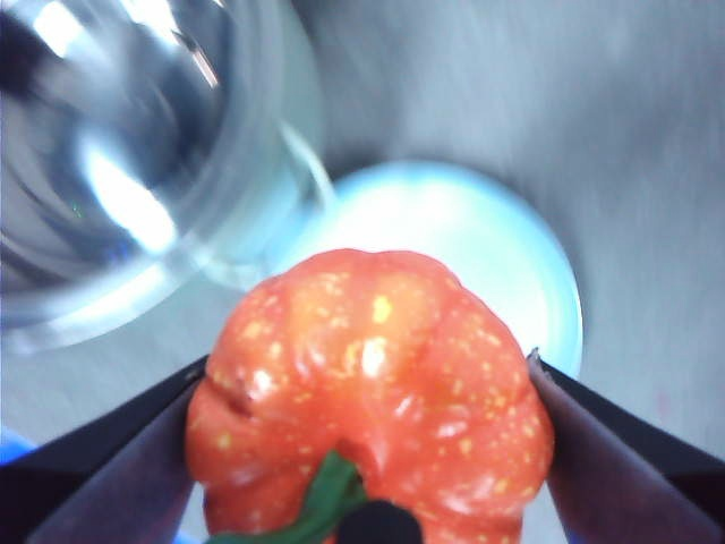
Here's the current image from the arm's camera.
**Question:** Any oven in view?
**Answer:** no

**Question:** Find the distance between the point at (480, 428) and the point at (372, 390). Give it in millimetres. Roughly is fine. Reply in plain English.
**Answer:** 20mm or so.

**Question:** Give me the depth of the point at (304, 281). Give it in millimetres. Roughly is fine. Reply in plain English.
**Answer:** 100mm from the camera.

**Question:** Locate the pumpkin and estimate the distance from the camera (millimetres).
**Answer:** (368, 396), 88mm

